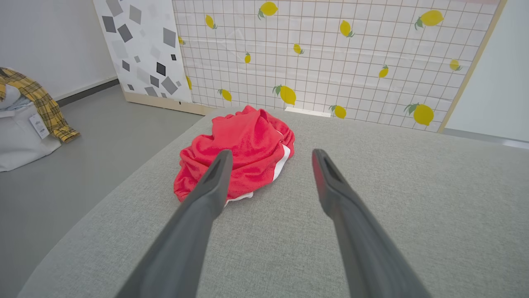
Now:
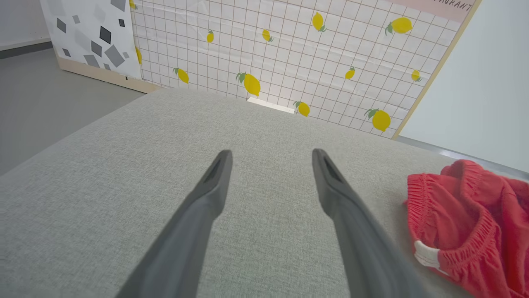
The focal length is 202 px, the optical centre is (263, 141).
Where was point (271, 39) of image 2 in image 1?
[302, 51]
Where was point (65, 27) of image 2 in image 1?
[129, 67]
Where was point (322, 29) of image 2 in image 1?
[350, 34]
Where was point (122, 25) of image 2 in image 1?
[174, 59]
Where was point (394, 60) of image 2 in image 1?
[428, 53]
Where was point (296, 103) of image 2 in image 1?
[331, 107]
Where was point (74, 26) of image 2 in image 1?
[136, 65]
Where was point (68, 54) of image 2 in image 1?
[132, 88]
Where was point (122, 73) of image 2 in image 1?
[176, 99]
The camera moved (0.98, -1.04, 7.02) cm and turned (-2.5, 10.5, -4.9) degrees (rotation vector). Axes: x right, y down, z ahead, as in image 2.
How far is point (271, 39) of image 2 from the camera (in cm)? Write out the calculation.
In image 1: (302, 51)
Lens distortion: small
Without the rotation = (302, 51) rotated by (2.5, -10.5, 4.9) degrees = (273, 44)
Shift in y = 44 − 39 = 5 px, too small to triangulate
Depth by eye ≈ 78.6 cm
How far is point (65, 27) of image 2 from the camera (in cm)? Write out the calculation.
In image 1: (129, 67)
Lens distortion: too large to triangulate
Depth by eye ≈ 95.0 cm
